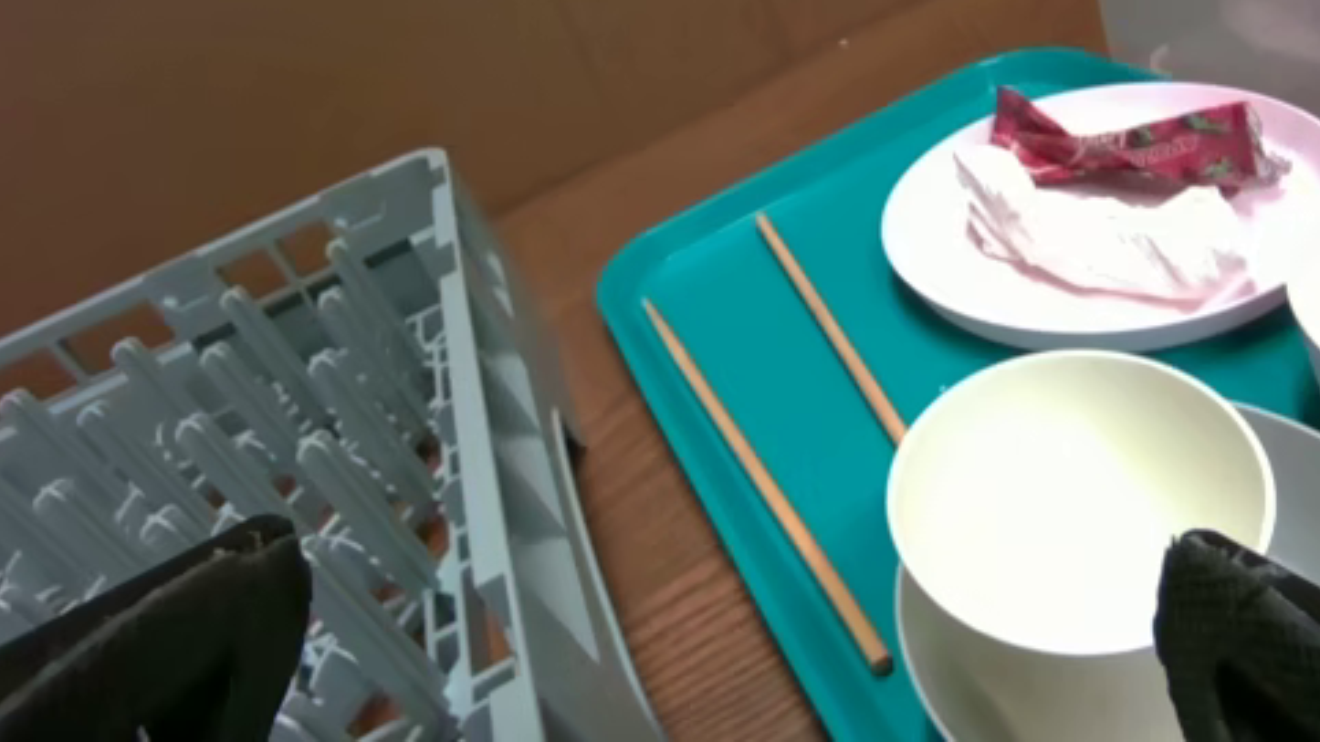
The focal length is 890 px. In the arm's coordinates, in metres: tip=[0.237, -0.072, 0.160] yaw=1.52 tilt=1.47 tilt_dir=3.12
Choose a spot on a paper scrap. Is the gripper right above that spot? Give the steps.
Paper scrap: pixel (1105, 247)
Going straight down, the gripper lands: below the picture
Offset right in the picture: about 0.108 m
Offset up in the picture: about 0.241 m
Picture right, in the arm's axes = (cos(yaw), sin(yaw)) = (cos(1.52), sin(1.52)) = (0.051, 0.999)
Picture up, in the arm's axes = (-sin(yaw), cos(yaw)) = (-0.999, 0.051)
Move = offset right * picture right + offset up * picture up = 0.108 * (0.051, 0.999) + 0.241 * (-0.999, 0.051) = (-0.235, 0.120) m
Target = tip + move = (0.237, -0.072) + (-0.235, 0.120) = (0.002, 0.048) m
Distance to move = sqrt((-0.235)^2 + 0.120^2) = 0.264 m
Lined up (within 0.02 m)? 0.264 >= 0.02, so no
